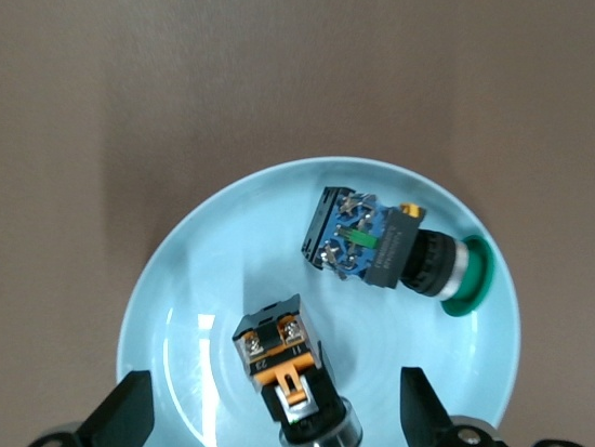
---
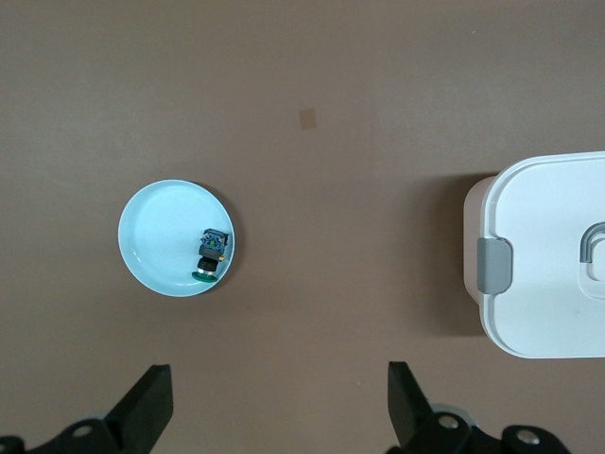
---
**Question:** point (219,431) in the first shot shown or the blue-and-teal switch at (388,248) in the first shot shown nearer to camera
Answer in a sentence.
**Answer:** From the camera's viewpoint, the closer of point (219,431) in the first shot shown and the blue-and-teal switch at (388,248) in the first shot shown is the blue-and-teal switch at (388,248) in the first shot shown.

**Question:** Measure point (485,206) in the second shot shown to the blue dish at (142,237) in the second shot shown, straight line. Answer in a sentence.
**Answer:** The real-world distance between point (485,206) in the second shot shown and the blue dish at (142,237) in the second shot shown is approximately 19.4 inches.

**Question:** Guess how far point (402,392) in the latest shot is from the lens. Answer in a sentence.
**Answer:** Point (402,392) in the latest shot has a depth from the camera of 4.9 inches.

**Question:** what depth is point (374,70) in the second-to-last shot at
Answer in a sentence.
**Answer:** Point (374,70) in the second-to-last shot is at a depth of 7.5 inches.

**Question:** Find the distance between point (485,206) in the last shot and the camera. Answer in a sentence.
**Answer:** The distance between the lens and point (485,206) in the last shot is 16.1 inches.

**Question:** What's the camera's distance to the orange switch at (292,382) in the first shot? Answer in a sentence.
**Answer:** The estimated depth of the orange switch at (292,382) in the first shot from the camera is 6.5 inches.

